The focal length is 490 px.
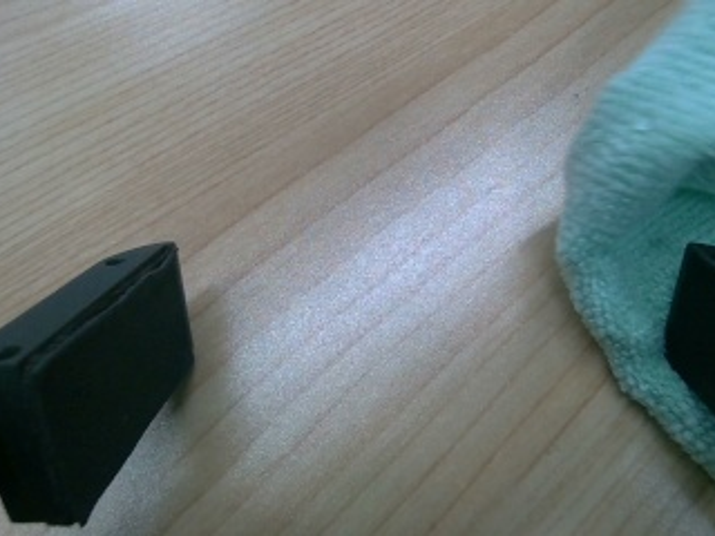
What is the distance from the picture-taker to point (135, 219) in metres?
0.110

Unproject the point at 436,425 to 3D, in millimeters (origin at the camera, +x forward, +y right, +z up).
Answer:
(91, 15, -30)

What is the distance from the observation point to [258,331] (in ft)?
0.325

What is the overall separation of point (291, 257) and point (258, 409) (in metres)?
0.032

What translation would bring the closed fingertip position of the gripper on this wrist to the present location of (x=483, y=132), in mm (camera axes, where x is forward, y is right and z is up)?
(2, 12, 40)

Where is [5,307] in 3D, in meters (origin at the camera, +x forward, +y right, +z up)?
(0.104, -0.071, -0.008)

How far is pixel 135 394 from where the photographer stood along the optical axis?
7.5 cm

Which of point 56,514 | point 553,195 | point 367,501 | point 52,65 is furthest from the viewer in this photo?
point 52,65

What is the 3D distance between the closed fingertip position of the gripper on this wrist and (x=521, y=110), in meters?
0.052

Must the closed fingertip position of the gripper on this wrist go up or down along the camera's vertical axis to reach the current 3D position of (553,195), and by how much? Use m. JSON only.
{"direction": "up", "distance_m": 0.024}

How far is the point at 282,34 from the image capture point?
129 mm

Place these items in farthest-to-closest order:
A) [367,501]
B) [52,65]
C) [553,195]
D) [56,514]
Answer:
[52,65]
[553,195]
[367,501]
[56,514]

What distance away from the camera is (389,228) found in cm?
10.6

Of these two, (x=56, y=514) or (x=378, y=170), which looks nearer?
(x=56, y=514)

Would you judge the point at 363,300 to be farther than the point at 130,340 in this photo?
Yes

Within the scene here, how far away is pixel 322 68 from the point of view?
124mm

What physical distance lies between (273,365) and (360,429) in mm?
21

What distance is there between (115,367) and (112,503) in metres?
0.034

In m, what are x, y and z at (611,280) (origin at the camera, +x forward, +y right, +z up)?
(0.084, 0.046, -0.002)

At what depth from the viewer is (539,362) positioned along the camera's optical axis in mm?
94

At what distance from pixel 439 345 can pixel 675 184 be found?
0.052m

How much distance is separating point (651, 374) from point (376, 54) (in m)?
0.098

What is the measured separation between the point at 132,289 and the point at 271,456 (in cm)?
3.9

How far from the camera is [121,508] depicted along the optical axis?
0.089m

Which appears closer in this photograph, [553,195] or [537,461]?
[537,461]

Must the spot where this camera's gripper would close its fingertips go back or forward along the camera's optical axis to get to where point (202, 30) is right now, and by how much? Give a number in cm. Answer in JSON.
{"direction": "forward", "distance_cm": 1.8}

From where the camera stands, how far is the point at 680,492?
0.274 feet
